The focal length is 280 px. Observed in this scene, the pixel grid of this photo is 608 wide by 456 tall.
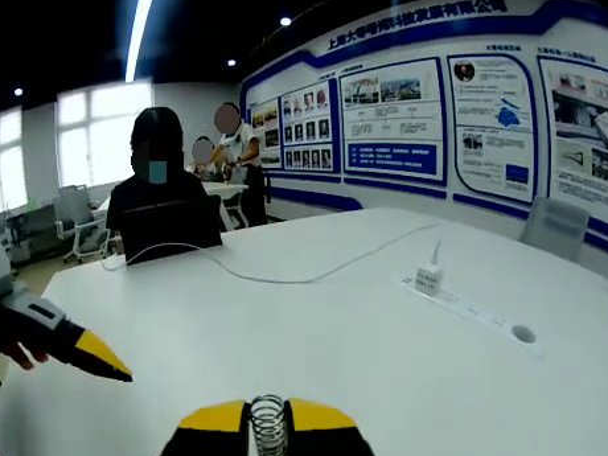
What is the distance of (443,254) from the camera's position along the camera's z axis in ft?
1.84

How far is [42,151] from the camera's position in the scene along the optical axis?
275.6cm

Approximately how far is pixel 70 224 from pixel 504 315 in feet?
12.43

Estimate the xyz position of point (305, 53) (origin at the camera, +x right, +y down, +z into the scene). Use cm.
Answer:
(9.8, -221.5, 301.7)

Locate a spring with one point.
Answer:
(266, 428)

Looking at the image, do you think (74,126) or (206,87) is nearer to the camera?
(74,126)

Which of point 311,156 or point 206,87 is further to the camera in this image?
point 206,87

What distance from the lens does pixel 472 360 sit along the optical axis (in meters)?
0.23

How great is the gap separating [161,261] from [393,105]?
2.39m

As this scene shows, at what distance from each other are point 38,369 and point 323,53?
11.355 ft

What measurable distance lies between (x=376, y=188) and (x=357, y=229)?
204.7 centimetres

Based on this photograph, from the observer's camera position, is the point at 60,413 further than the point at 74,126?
No

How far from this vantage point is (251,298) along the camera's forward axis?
37.5 cm

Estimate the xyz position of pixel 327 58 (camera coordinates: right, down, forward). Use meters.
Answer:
(0.322, -1.952, 2.766)

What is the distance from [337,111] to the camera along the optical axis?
2844 millimetres

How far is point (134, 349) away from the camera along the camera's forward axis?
0.24 meters

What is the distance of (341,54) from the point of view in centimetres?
258.4

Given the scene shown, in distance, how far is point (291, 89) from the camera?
339.1cm
